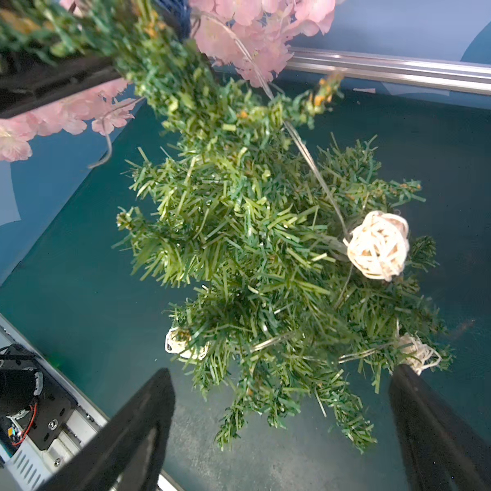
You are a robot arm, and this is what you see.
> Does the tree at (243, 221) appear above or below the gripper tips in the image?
above
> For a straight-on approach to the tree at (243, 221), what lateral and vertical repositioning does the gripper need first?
left: 18 millimetres, up: 25 millimetres
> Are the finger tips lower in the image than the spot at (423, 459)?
no
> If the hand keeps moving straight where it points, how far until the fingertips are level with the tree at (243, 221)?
74 millimetres
